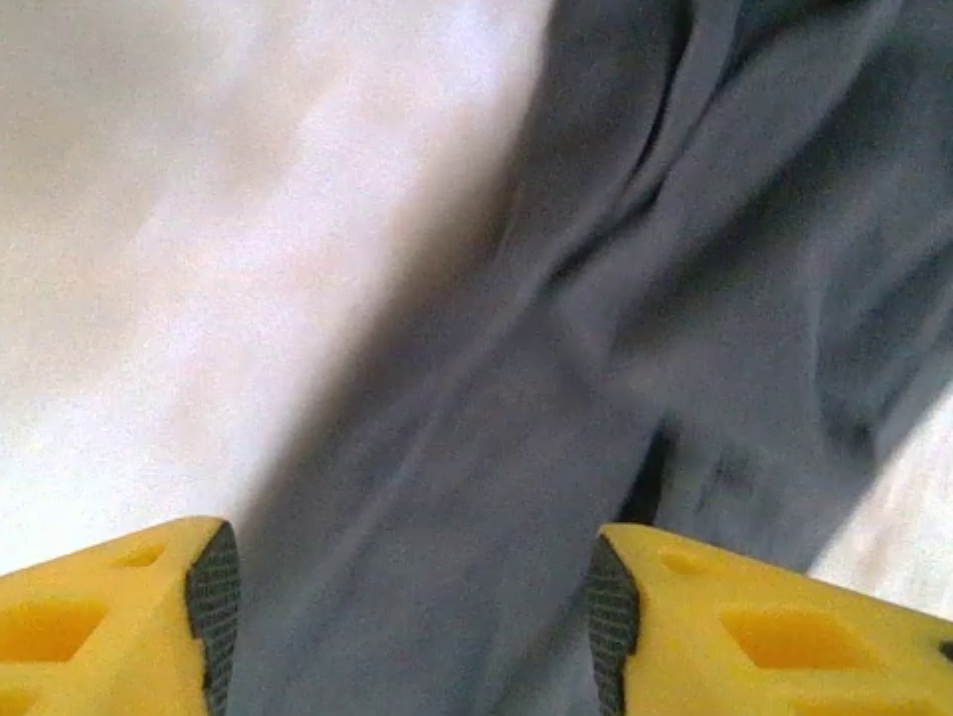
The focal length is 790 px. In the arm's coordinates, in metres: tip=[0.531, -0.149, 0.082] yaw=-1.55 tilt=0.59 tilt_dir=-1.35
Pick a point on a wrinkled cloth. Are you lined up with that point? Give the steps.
Wrinkled cloth: at (740, 188)
Where the gripper would land: (222, 358)
Offset right in the picture ≈ 0.126 m
Offset up in the picture ≈ 0.020 m
Picture right, in the arm's axes = (cos(yaw), sin(yaw)) = (cos(-1.55), sin(-1.55)) = (0.021, -1.000)
Picture up, in the arm's axes = (-sin(yaw), cos(yaw)) = (1.000, 0.021)
Move = offset right × picture right + offset up × picture up = 0.126 × (0.021, -1.000) + 0.020 × (1.000, 0.021) = (0.023, -0.126) m
New position = tip + move = (0.531, -0.149) + (0.023, -0.126) = (0.554, -0.275) m
Distance to move = √(0.023² + (-0.126)²) = 0.128 m
Lined up (within 0.02 m)? 0.128 ≥ 0.02, so no
